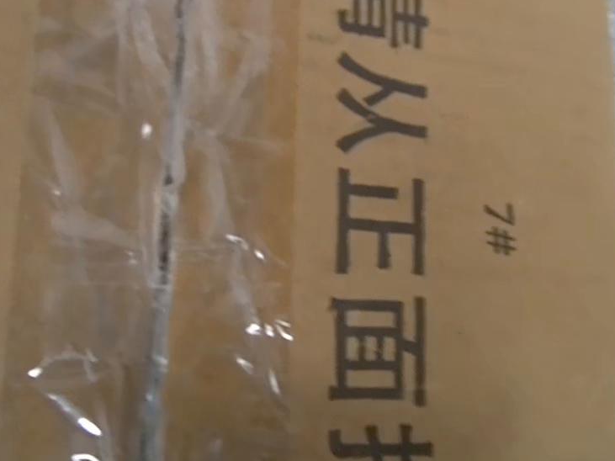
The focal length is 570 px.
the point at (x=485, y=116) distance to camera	127 mm
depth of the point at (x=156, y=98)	109 mm
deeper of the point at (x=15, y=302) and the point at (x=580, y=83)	the point at (x=580, y=83)
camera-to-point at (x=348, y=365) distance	108 mm
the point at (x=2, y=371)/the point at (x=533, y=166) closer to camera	the point at (x=2, y=371)
